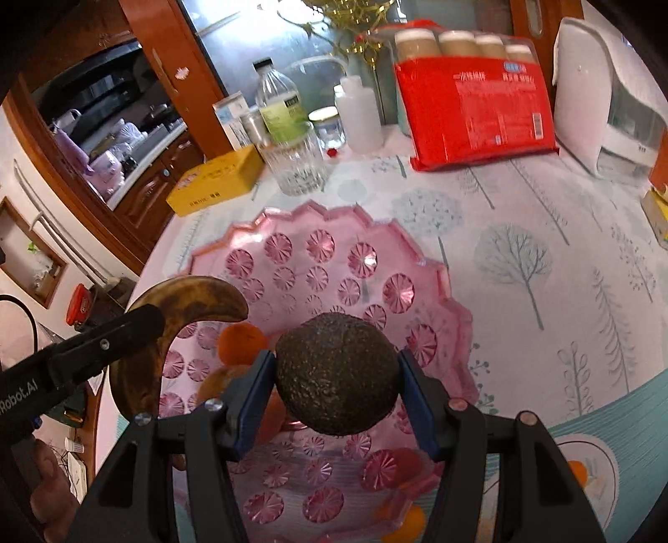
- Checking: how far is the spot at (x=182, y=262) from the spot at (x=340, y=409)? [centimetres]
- about 36.9 cm
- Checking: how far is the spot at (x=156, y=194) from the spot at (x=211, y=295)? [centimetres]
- about 135.3 cm
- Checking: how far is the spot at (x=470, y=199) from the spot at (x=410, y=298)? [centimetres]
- about 19.2 cm
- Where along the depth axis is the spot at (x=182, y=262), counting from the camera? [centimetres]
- about 35.0 cm
